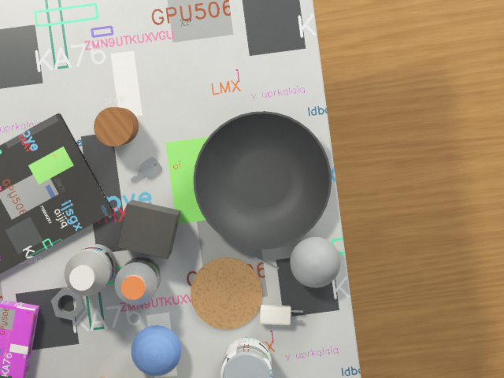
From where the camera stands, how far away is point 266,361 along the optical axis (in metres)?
1.799

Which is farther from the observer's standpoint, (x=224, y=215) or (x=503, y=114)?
(x=503, y=114)

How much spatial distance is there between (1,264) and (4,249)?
21 millimetres

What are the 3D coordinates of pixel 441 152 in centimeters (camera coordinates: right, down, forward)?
(34.0, -6.6, 253.3)

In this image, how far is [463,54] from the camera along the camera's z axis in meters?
2.523

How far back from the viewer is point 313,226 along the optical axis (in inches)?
72.75

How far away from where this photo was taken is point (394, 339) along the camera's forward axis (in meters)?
2.550

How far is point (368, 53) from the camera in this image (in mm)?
2524

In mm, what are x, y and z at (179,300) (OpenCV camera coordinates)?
(-98, 150, 1895)

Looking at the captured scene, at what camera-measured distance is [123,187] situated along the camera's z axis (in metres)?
1.888

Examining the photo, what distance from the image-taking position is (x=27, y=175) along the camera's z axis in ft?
6.132

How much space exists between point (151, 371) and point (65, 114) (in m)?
0.360

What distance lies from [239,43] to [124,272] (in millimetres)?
344

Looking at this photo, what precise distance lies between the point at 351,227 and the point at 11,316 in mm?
851

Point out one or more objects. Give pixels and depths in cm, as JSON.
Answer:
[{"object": "bottle", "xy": [90, 270], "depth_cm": 173.6}, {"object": "bowl", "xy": [262, 180], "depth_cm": 188.2}]

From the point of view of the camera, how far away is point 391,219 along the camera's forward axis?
2539 mm
